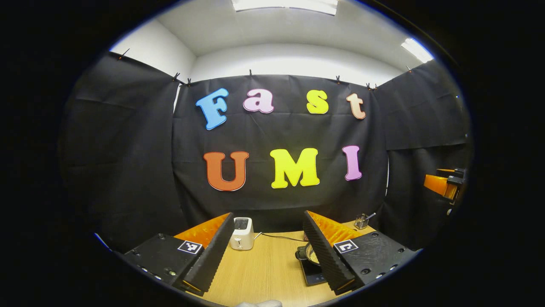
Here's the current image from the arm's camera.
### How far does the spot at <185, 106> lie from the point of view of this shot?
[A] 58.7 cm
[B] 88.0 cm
[B]

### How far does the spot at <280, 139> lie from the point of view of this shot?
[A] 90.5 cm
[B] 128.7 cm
[A]

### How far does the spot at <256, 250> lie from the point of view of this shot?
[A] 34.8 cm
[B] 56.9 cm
[B]

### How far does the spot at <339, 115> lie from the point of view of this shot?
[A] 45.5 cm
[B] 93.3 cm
[B]

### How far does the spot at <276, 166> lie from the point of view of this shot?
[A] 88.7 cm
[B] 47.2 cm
[A]

